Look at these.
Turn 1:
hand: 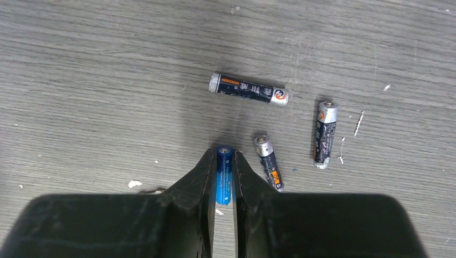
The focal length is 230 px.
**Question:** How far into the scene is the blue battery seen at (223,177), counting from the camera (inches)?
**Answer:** Around 5.5 inches.

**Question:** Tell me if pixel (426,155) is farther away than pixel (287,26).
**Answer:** Yep.

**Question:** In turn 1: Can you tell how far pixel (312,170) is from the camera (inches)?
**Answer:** Around 6.2 inches.

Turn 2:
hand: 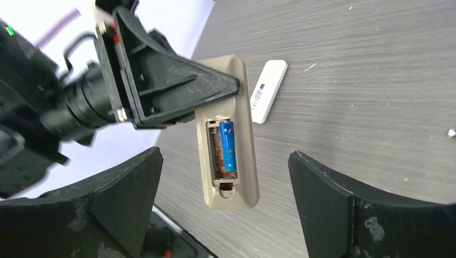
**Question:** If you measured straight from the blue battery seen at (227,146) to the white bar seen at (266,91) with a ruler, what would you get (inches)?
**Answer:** Around 10.9 inches.

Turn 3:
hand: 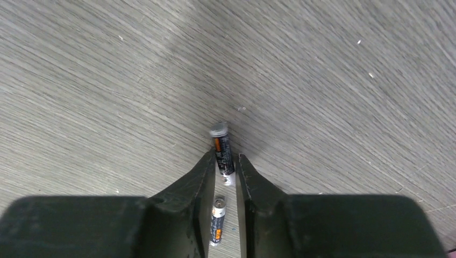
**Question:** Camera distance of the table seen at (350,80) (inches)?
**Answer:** Around 5.2 inches.

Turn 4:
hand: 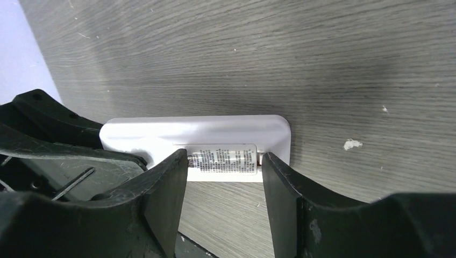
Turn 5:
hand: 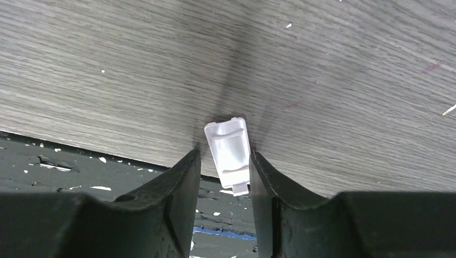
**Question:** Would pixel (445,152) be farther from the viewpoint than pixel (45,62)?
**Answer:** Yep.

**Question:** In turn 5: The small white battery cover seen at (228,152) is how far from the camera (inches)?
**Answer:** Around 5.7 inches.

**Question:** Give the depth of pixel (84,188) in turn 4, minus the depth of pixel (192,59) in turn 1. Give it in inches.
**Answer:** 1.7 inches.

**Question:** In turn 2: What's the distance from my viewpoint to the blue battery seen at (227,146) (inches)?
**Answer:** Around 7.6 inches.

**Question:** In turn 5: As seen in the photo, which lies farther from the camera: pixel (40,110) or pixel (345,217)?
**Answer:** Pixel (40,110).

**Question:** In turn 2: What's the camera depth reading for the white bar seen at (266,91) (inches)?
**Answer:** Around 17.6 inches.

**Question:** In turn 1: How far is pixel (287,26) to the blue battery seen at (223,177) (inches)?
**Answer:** Around 3.5 inches.

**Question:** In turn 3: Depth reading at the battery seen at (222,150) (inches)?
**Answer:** Around 5.6 inches.

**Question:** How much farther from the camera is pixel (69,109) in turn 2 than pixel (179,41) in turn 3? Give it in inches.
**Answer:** 4.2 inches.

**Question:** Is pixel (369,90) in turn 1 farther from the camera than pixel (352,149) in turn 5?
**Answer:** Nope.

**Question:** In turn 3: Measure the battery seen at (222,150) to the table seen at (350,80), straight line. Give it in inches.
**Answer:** Around 3.4 inches.

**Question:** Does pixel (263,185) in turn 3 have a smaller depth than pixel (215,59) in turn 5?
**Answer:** Yep.

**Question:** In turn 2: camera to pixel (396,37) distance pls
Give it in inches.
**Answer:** Around 13.4 inches.

